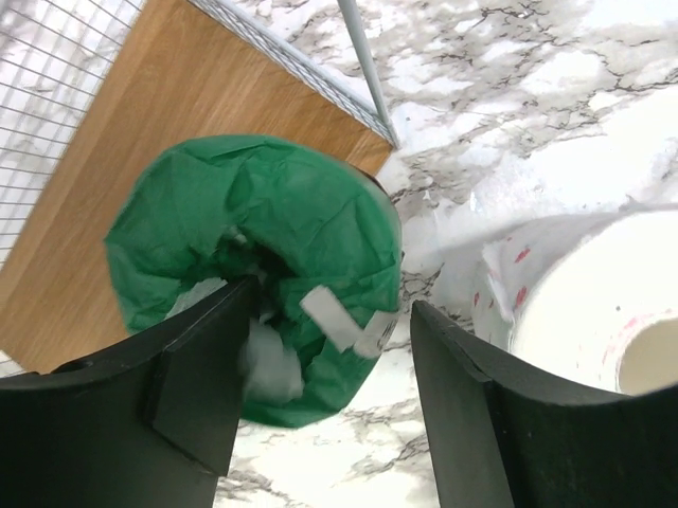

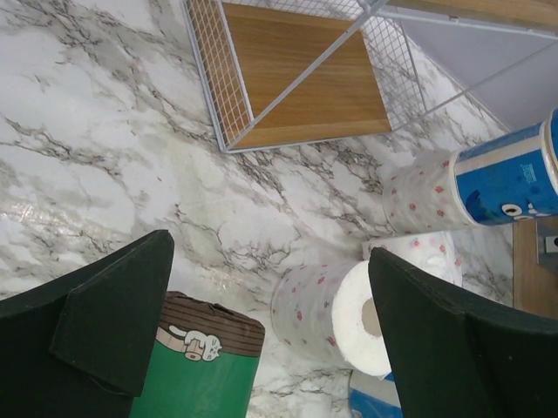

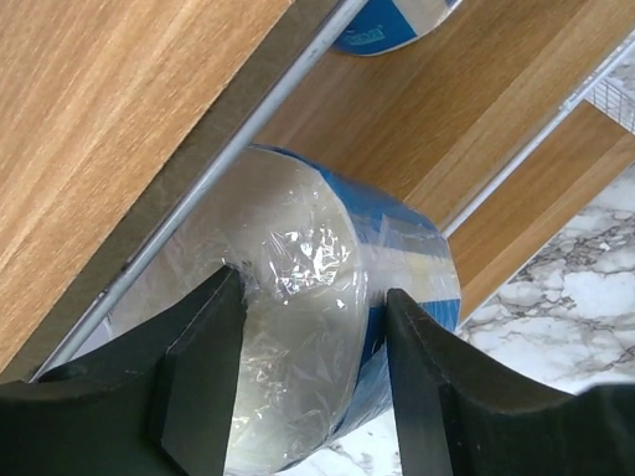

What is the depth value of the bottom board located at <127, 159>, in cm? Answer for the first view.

Roughly 28.3 centimetres from the viewpoint.

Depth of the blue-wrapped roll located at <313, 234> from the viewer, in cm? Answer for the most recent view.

Roughly 13.3 centimetres.

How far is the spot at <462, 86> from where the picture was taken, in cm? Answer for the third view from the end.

Looks like 25.0 centimetres.

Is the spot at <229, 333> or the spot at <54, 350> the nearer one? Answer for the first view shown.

That's the spot at <229, 333>.

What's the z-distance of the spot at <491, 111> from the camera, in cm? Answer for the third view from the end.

The spot at <491, 111> sits about 24.8 centimetres away.

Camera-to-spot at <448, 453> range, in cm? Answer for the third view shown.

The spot at <448, 453> sits about 6.7 centimetres away.

